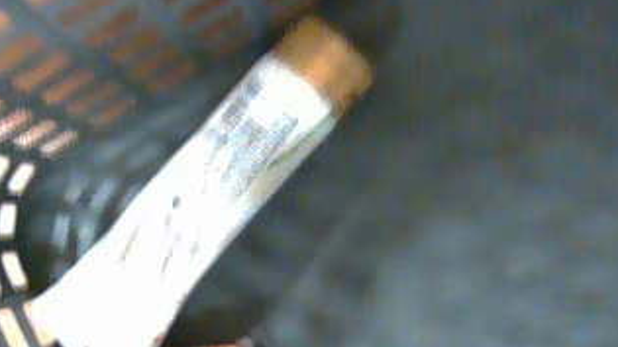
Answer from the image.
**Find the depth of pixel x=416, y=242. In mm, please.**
337 millimetres

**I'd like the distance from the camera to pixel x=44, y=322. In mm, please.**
326 millimetres

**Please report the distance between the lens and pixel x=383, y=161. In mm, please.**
342 millimetres

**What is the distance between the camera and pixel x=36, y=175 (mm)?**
343 millimetres

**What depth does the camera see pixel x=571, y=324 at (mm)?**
325 millimetres

